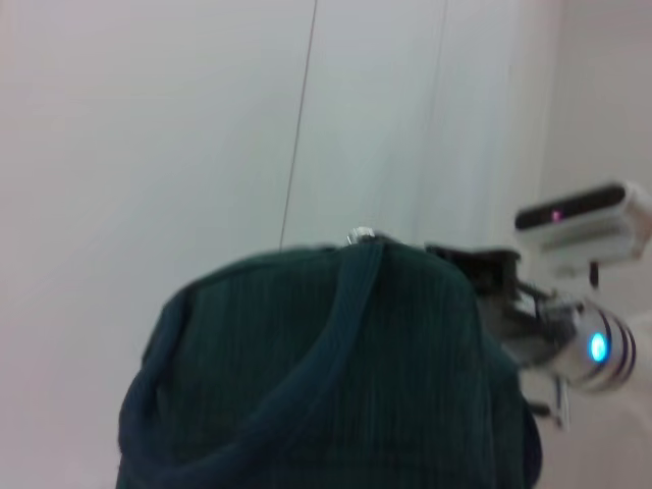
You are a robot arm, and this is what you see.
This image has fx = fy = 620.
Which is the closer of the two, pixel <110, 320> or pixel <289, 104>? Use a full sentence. Comparing pixel <110, 320> with pixel <289, 104>, the nearer to the camera is pixel <110, 320>.
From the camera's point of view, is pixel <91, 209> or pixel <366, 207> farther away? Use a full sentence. Between pixel <366, 207> and pixel <91, 209>, the greater distance from the camera belongs to pixel <366, 207>.
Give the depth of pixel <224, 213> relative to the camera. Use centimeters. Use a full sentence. The camera is separated from pixel <224, 213> by 66.8 centimeters.
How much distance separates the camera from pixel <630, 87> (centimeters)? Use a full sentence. From the viewpoint of this photo, pixel <630, 87> is 170.4 centimeters away.
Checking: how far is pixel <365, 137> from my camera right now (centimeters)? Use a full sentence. Measured from the camera, pixel <365, 137> is 90.1 centimeters away.
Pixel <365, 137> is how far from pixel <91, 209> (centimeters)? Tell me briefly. Straight-line distance, pixel <91, 209> to pixel <365, 137>: 47.0 centimeters.
